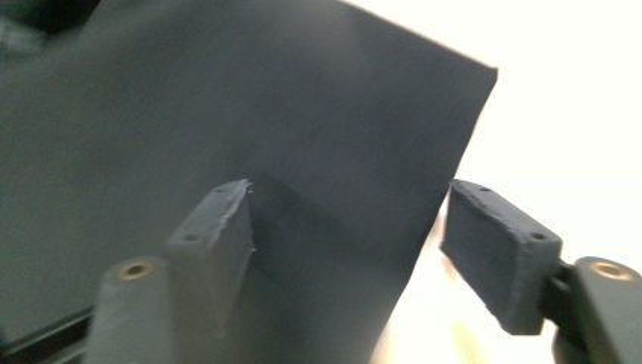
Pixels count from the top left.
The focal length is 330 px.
closer to camera: the point at (62, 75) or the point at (20, 216)?
point at (20, 216)
Which is the far one, the point at (306, 228) or the point at (464, 111)?
point at (464, 111)
Determine whether the point at (585, 44) is located at a distance greater than 0.29 metres from the camera.
no
Depth estimate for the point at (147, 175), please. In m, please. Number only.
0.161
please estimate depth for the point at (182, 99)
In m, please. Number only.
0.169
